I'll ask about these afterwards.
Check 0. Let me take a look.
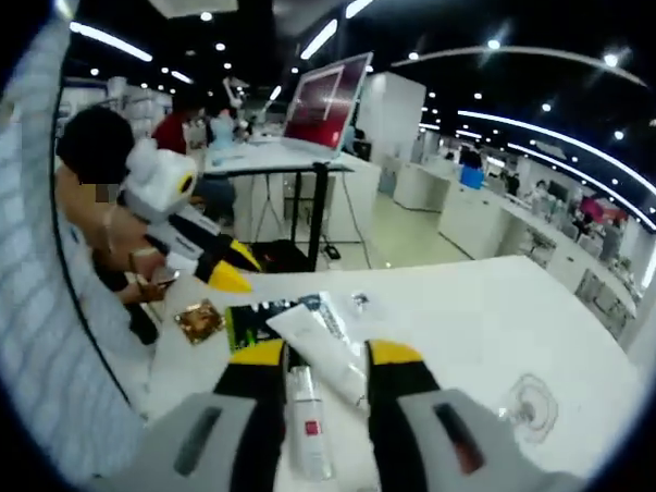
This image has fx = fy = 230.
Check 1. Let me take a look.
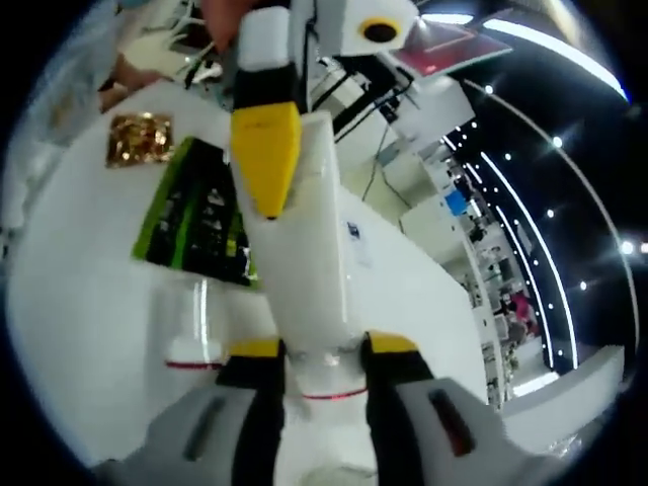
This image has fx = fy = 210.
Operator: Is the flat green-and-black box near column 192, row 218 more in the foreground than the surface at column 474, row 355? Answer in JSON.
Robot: {"value": true}
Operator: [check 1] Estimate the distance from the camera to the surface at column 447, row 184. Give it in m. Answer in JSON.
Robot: {"value_m": 2.64}
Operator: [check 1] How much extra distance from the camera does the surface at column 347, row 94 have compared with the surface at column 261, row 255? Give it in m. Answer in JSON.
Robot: {"value_m": 1.30}
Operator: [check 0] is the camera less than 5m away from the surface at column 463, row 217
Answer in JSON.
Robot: {"value": true}
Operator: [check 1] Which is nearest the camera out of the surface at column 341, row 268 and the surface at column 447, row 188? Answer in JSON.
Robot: {"value": "surface at column 341, row 268"}
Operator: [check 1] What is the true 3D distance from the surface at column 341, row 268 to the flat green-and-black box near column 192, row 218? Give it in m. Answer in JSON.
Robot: {"value_m": 0.10}
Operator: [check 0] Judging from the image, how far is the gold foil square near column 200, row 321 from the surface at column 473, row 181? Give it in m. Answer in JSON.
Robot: {"value_m": 2.95}
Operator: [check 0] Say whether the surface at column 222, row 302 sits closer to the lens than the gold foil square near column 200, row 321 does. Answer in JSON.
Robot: {"value": false}
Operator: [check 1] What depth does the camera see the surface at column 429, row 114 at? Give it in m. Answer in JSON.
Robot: {"value_m": 3.15}
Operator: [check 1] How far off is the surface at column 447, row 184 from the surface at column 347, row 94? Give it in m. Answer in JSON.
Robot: {"value_m": 2.05}
